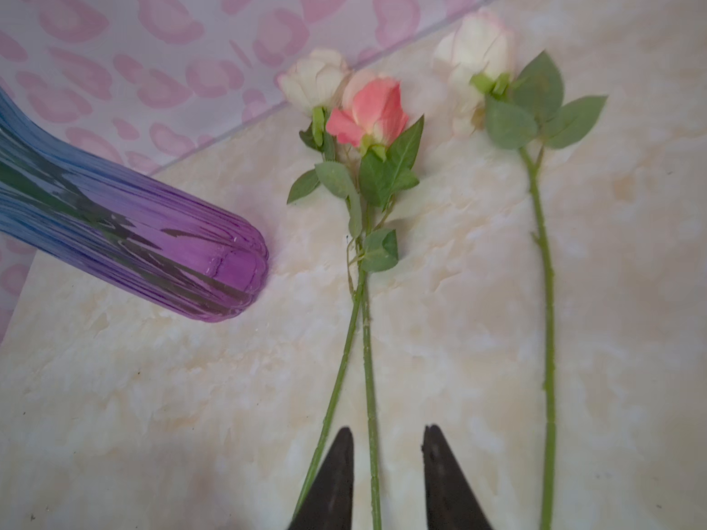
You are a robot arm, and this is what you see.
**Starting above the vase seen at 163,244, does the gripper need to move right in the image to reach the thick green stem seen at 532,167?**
Yes.

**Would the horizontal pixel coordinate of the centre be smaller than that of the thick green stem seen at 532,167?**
Yes.

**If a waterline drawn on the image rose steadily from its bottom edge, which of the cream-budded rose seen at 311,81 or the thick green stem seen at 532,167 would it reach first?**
The thick green stem.

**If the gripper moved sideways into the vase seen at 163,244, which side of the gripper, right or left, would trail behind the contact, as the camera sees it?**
Right.

